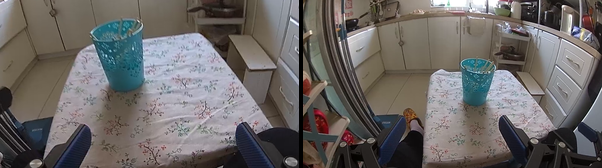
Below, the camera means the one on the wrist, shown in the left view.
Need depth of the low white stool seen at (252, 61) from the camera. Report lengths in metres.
0.84 m
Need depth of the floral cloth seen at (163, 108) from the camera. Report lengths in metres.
0.41 m
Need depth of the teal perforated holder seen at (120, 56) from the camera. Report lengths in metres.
0.40 m
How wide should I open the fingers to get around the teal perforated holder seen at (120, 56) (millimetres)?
111 mm
